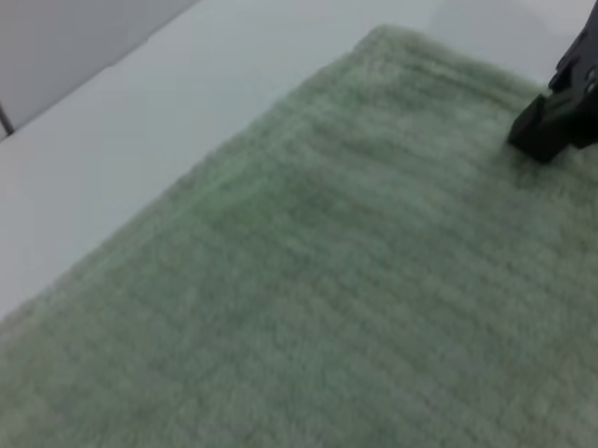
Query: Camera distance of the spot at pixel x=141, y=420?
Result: ~31.0 cm.
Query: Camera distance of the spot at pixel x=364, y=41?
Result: ~42.6 cm.
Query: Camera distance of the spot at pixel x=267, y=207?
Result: ~36.9 cm.
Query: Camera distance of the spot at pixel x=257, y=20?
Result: ~46.2 cm.
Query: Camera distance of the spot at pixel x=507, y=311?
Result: ~32.2 cm.
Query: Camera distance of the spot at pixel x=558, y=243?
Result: ~33.8 cm.
